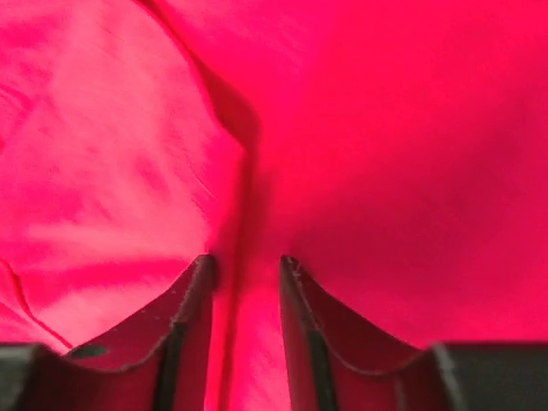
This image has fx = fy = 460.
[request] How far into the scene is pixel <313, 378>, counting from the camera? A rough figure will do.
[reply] 8 cm
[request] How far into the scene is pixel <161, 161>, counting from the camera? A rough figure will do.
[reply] 16 cm
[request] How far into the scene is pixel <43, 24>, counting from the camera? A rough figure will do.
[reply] 17 cm
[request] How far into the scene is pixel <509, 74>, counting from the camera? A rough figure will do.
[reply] 10 cm
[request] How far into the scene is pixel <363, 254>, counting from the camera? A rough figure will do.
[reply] 14 cm
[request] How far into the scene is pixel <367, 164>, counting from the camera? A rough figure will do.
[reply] 13 cm
